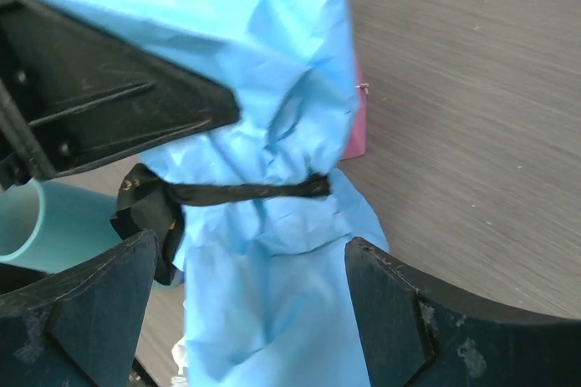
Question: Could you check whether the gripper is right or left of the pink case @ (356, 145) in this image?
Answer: Left

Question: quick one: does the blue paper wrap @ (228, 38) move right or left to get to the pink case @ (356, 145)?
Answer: Right

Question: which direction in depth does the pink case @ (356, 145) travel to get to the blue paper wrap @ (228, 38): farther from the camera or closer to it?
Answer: Closer

